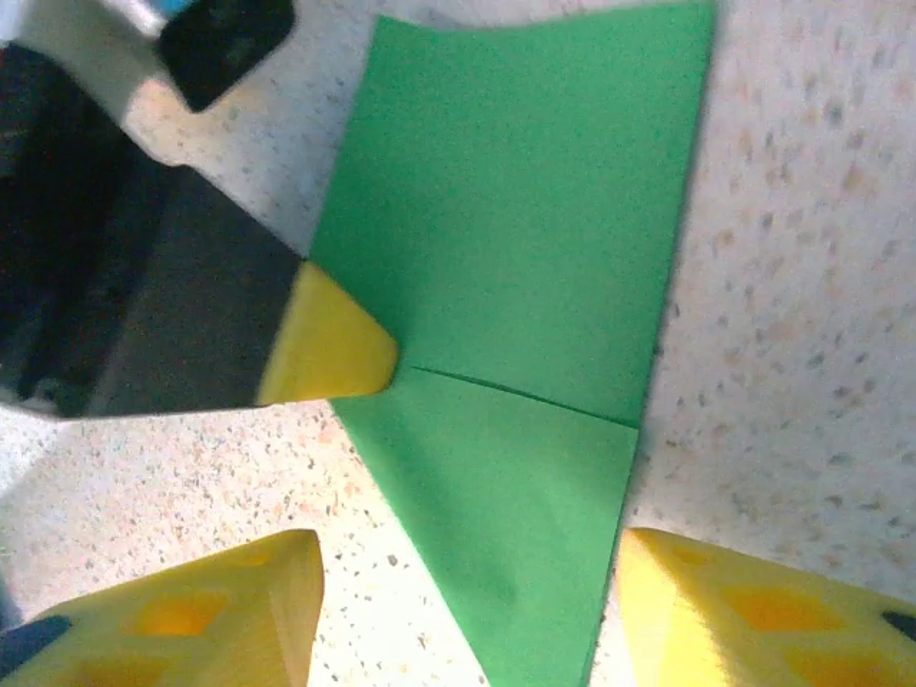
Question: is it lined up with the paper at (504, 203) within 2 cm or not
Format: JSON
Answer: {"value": false}

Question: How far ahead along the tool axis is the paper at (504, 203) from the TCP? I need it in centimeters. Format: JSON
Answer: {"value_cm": 9.3}

